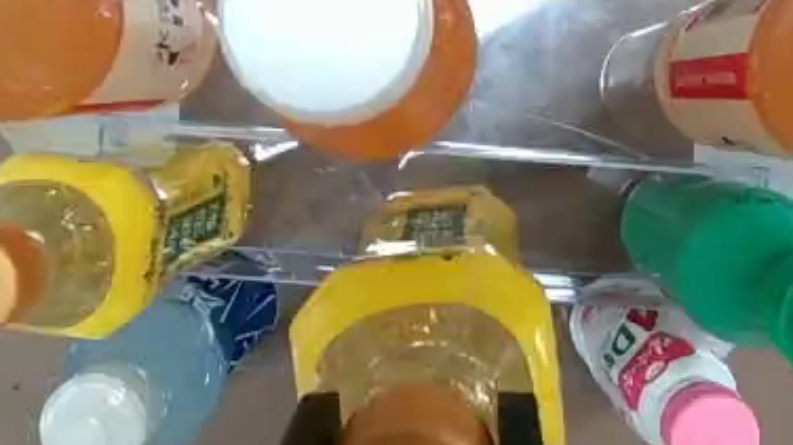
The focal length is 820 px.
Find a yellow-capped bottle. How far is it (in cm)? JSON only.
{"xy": [66, 247], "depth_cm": 24.5}
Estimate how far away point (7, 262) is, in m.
0.223
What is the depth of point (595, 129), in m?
0.341
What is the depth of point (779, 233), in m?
0.302
